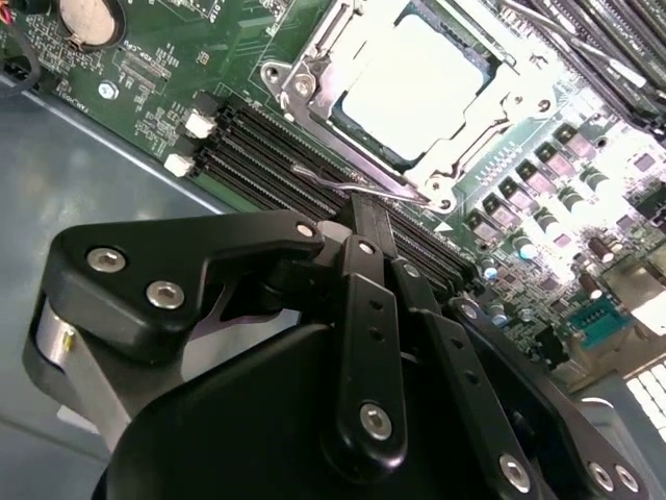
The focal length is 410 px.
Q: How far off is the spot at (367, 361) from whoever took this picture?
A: About 7.6 centimetres
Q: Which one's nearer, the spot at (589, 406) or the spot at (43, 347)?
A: The spot at (43, 347)
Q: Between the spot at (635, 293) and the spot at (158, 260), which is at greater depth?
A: The spot at (635, 293)
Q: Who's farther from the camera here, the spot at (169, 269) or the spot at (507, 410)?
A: The spot at (507, 410)
